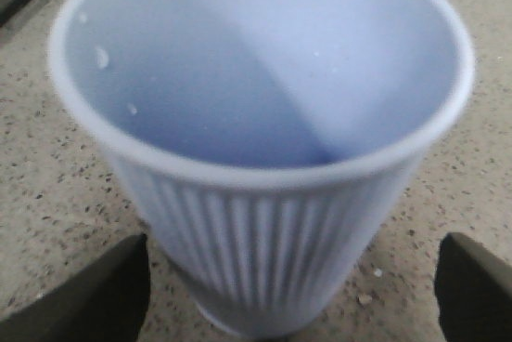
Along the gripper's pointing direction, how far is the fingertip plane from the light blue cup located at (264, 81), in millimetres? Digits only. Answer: 46
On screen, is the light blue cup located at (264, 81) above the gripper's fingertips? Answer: Yes.
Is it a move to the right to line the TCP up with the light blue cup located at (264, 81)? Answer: No.
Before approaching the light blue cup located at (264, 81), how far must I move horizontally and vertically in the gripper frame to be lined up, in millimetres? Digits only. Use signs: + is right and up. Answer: [-11, 38]
